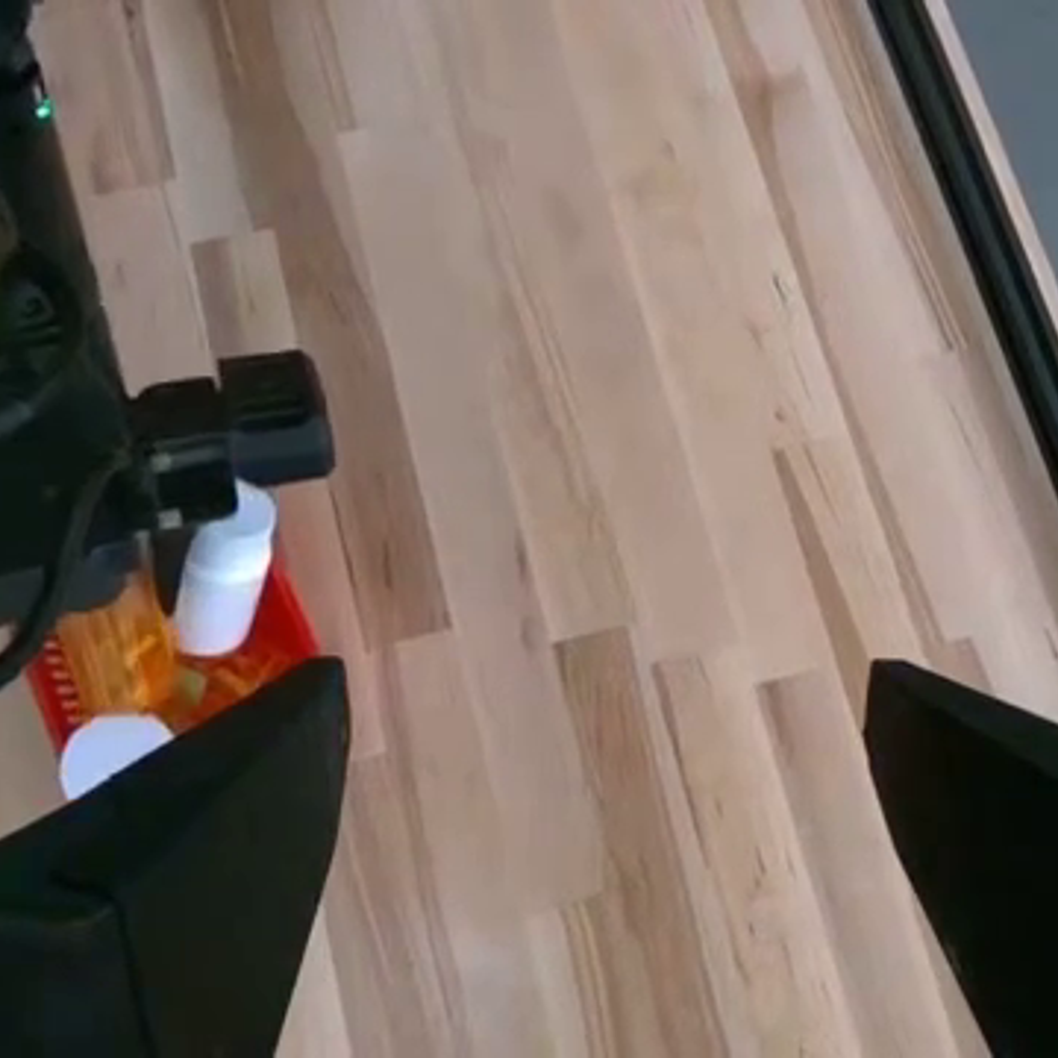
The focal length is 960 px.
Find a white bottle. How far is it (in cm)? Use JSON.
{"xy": [230, 553], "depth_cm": 36.9}
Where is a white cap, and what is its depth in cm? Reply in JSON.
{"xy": [113, 739], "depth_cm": 37.6}
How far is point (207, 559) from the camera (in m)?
0.367
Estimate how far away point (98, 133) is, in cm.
51.2
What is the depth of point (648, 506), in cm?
48.1
